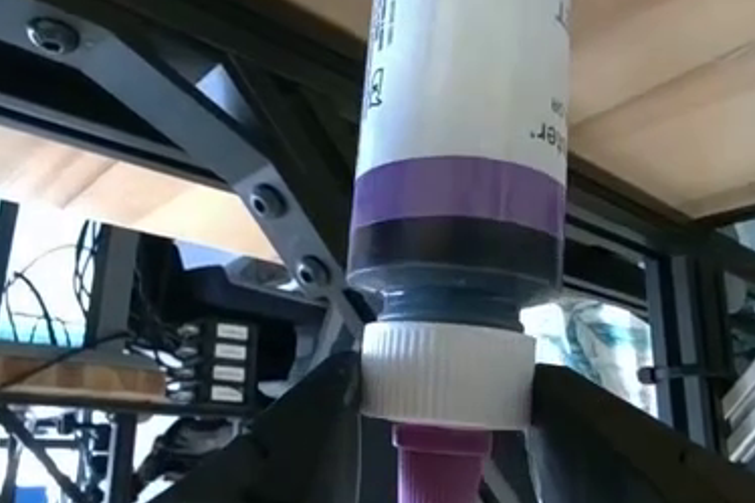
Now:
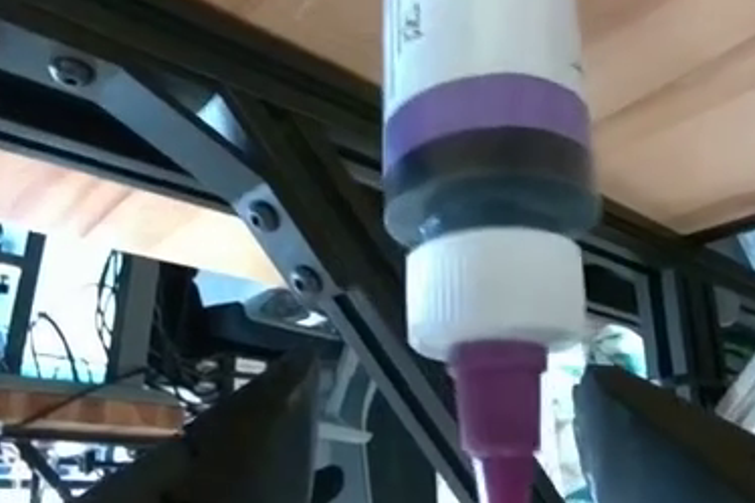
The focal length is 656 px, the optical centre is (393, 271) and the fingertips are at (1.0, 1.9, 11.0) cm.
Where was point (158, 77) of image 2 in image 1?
[152, 43]
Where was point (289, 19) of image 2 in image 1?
out of view
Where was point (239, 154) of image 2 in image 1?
[243, 132]
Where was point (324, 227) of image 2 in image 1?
[334, 215]
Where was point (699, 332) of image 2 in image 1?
[709, 321]
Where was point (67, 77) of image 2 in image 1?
[48, 41]
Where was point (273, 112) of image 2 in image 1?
[281, 84]
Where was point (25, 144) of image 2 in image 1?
out of view
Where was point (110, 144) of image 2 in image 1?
[95, 115]
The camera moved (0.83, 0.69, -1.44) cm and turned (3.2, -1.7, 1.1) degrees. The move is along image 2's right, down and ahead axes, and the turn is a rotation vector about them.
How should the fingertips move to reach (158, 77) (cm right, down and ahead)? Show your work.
In image 1: (152, 43)
Lens distortion: small
With the camera's turn undone = (152, 43) rotated by (-3.2, 1.7, -1.1) degrees = (174, 90)
Parallax in x = 174 - 158 = 16 px
Pixels from centre = 174 - 393 = -219 px
Depth = (focal length * move right - pixels from centre * move ahead) / parallax = (656 * 0.83 - (-219) * (-1.44)) / 16 = (544.48 - 315.36) / 16 = 229.12 / 16 = 14.3 cm
Right of the camera = (x - centre x) * depth / focal length = (158 - 393) * 14.3 / 656 = -5.1 cm
Down from the camera = (y - centre y) * depth / focal length = (77 - 271) * 14.3 / 656 = -4.2 cm
Offset = (right, down, depth) - fingertips = (-5.1, -4.2, 14.3) - (1.0, 1.9, 11.0) = (-6.1, -6.1, 3.3) cm
Between the fingers? no
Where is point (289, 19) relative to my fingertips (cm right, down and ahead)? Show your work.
In image 1: out of view, so can't triangulate
Estimated depth ≈ 16.8 cm
Right of the camera = (x - centre x) * depth / focal length = (289 - 393) * 16.8 / 656 = -2.7 cm
Down from the camera = (y - centre y) * depth / focal length = (19 - 271) * 16.8 / 656 = -6.5 cm
Offset = (right, down, depth) - fingertips = (-2.7, -6.5, 16.8) - (1.0, 1.9, 11.0) = (-3.7, -8.4, 5.8) cm
Between the fingers? no
